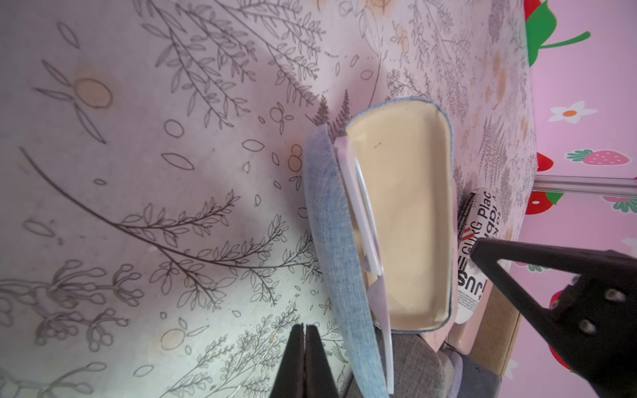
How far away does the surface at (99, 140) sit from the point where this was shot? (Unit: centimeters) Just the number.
7.2
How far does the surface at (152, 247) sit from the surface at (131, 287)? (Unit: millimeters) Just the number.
15
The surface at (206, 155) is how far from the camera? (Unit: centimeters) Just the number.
9.2
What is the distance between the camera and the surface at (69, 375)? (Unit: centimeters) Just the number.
7.7
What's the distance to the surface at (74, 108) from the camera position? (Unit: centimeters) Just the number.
6.8
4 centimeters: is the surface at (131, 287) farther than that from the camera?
Yes.
